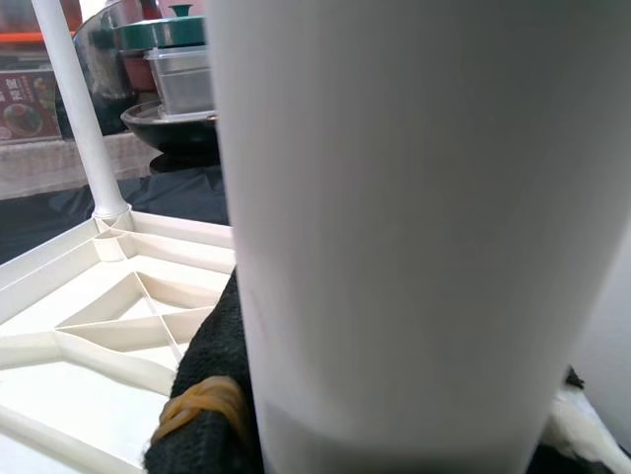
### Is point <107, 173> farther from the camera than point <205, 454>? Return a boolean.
true

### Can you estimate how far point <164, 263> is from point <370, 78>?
18.2 inches

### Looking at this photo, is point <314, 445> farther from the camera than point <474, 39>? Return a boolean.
true

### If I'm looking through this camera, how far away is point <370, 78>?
1.8 inches

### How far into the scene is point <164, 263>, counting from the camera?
18.3 inches

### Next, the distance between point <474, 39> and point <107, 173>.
20.6 inches

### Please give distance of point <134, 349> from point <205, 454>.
12.3 inches

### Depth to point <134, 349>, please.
13.2 inches

